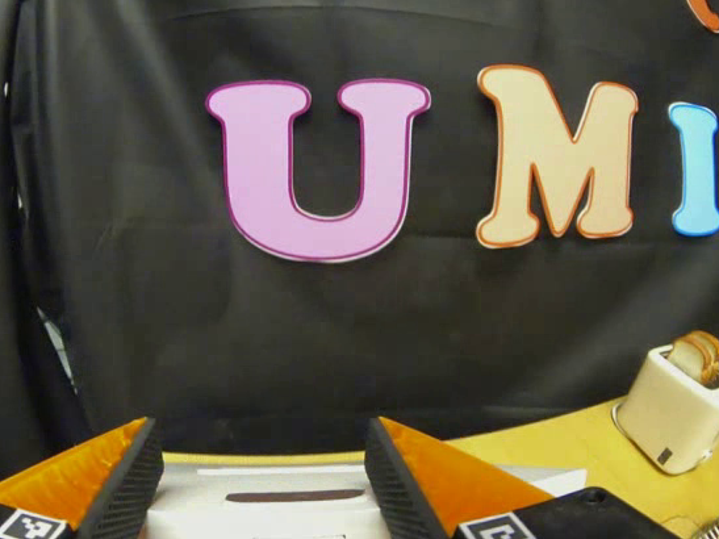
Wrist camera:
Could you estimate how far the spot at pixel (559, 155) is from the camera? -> 22.4 inches
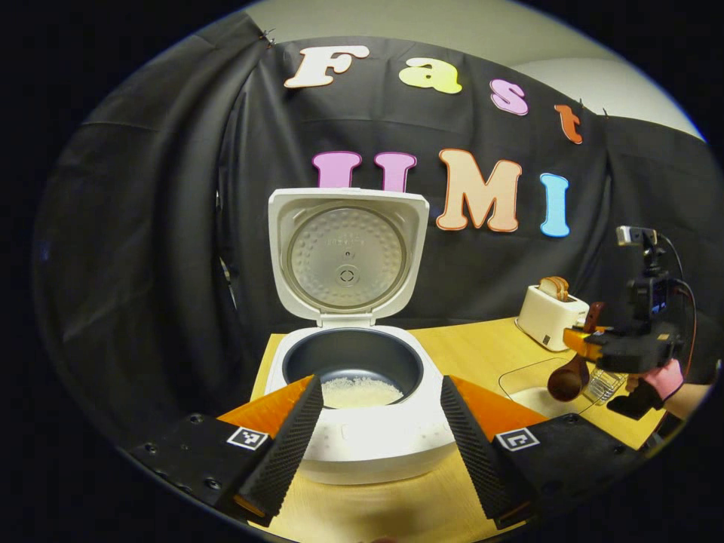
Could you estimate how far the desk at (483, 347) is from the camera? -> 22.4 inches
